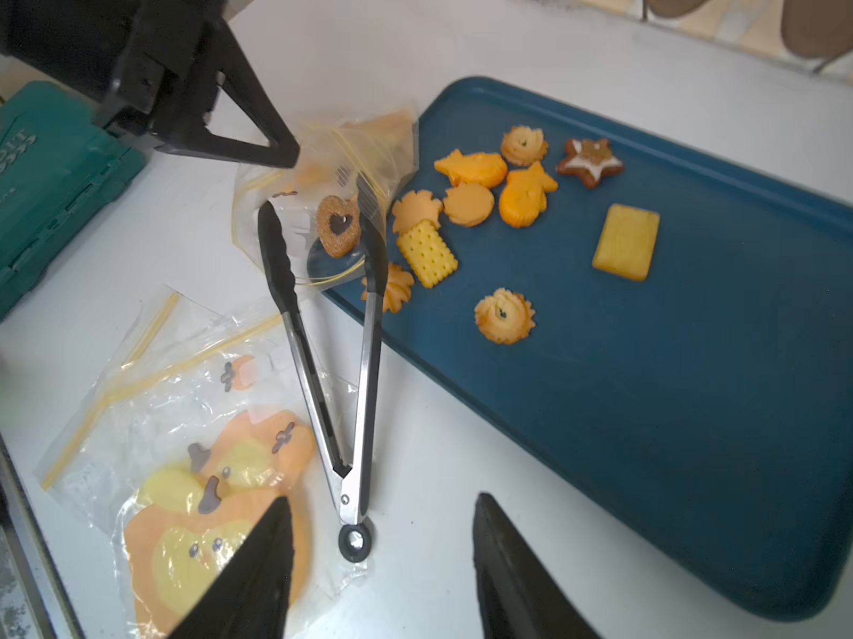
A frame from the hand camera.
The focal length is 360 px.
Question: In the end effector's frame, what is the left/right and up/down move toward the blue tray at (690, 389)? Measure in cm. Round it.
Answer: Aligning the claw with the blue tray at (690, 389) in the gripper's own frame takes 21 cm to the right and 6 cm down.

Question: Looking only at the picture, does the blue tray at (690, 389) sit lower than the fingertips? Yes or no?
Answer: No.

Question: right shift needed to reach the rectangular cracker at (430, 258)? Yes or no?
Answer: Yes.

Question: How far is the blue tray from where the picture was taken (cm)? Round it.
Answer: Maybe 24 cm.

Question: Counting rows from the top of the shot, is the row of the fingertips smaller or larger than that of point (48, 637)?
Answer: The row number is smaller for the fingertips.

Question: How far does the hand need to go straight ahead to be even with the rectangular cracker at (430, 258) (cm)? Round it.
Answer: 22 cm.

